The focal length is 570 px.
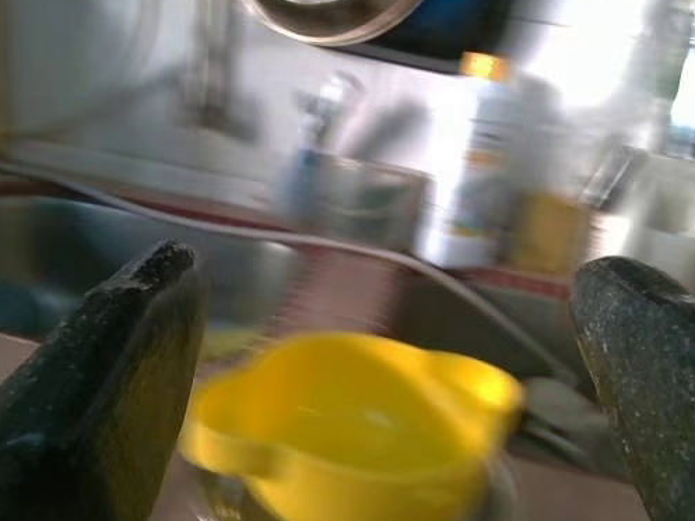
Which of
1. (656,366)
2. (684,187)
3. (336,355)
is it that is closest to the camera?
(656,366)

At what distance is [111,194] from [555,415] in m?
0.57

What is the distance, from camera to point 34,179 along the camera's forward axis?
2.269 ft

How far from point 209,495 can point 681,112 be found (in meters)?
0.45

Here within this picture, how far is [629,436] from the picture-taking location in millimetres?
85

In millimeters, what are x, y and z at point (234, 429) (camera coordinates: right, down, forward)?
(-43, 63, 215)

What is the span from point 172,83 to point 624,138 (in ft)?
1.72

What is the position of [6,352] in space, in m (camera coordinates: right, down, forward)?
(-0.199, 0.054, 0.330)

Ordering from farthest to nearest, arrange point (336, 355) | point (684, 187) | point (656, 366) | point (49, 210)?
point (49, 210)
point (684, 187)
point (336, 355)
point (656, 366)

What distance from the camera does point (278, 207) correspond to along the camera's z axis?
0.66m

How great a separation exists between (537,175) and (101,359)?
662mm

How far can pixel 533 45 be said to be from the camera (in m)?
0.63

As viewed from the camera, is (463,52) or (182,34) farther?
(182,34)

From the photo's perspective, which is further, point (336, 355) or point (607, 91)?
point (607, 91)

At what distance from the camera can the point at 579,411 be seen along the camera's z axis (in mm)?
611

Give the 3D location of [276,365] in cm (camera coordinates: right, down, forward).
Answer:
(-3.1, 4.6, 25.0)

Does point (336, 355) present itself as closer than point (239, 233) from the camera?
Yes

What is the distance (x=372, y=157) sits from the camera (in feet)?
2.26

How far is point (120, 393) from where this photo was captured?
0.06 metres

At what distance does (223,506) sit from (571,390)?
50.1 centimetres

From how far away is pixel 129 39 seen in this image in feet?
2.27

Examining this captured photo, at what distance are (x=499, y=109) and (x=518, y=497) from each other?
1.303 ft

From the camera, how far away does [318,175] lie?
632 mm
